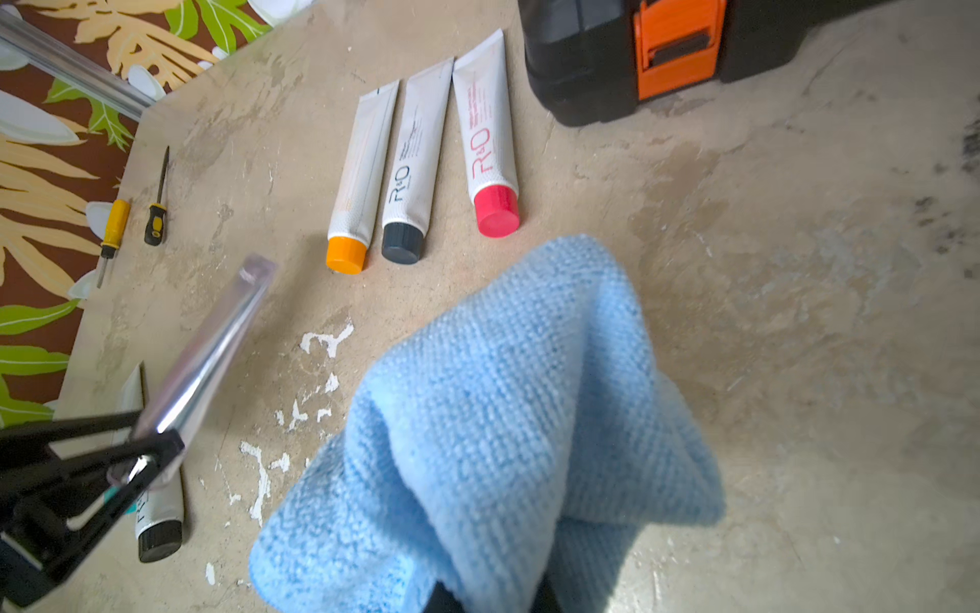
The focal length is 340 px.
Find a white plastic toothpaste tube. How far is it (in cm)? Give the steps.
Location: (481, 98)
Edge pixels: (462, 136), (512, 132)
Size in the image = sqrt((512 - 462)^2 + (136 - 132)^2) = 50 px
Real size: about 3.5 cm
Distance = focal length * real size / size in the image = 340 * 3.5 / 50 = 23.8 cm
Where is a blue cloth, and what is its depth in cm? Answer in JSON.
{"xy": [471, 399], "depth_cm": 6.6}
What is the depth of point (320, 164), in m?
0.346
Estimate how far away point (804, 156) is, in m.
0.171
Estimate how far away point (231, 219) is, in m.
0.400
